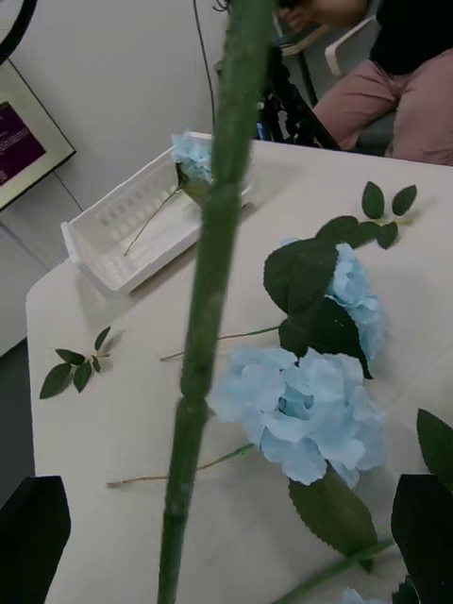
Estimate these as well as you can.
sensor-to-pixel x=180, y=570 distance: 0.3 metres.
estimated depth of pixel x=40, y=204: 2.1 metres.
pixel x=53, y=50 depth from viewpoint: 1.8 metres.
